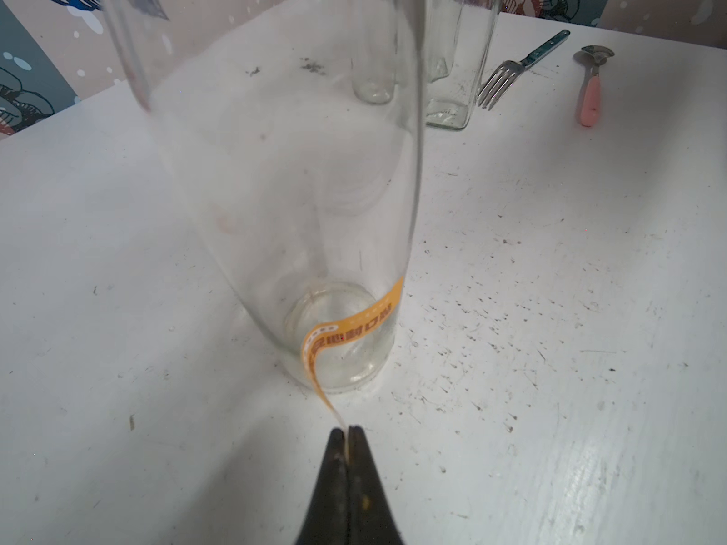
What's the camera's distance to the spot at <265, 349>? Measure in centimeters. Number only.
19.8
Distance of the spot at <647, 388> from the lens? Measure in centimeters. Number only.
18.6
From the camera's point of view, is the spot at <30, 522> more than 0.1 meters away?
Yes.
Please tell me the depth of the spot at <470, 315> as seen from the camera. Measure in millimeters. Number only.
211
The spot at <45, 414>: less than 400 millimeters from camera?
Yes.
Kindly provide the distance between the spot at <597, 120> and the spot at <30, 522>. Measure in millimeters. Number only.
516
